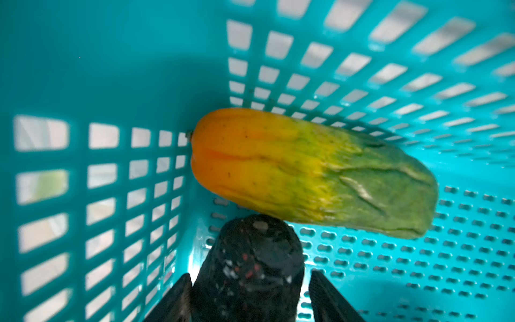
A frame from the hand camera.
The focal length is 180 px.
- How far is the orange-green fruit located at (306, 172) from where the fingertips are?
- Around 6.2 cm to the orange-green fruit located at (306, 172).
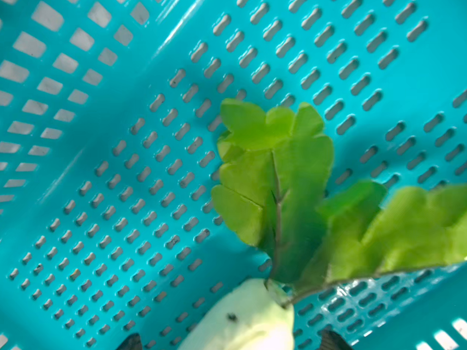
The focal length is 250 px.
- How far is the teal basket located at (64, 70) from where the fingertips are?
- Around 13.0 cm to the teal basket located at (64, 70).
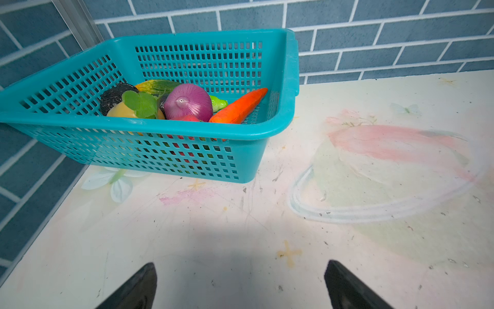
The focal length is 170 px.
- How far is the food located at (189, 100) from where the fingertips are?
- Around 23.1 cm to the food located at (189, 100).
